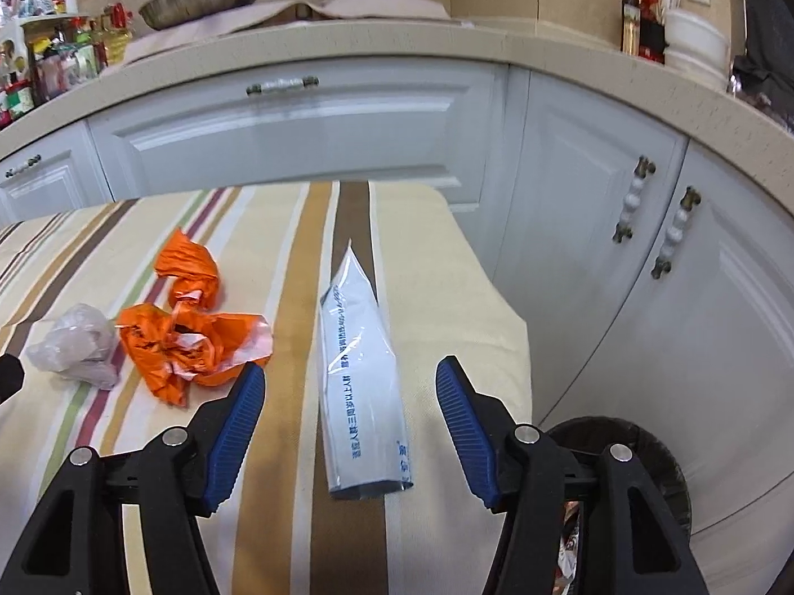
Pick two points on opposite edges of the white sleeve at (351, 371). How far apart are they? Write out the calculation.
Real span ≈ 3.3 cm
Edge pixels: (322, 374), (397, 367)
Span in the image = √((397 - 322)² + (374 - 367)²) = 75 px
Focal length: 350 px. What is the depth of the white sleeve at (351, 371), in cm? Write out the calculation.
Distance = focal length × real span / span in the image = 350 × 3.3 / 75 = 15.4 cm
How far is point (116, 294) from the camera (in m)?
0.229
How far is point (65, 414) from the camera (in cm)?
14.5
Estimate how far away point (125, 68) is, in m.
0.401
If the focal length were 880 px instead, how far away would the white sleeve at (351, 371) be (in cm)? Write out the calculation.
Distance = focal length × real span / span in the image = 880 × 3.3 / 75 = 38.7 cm
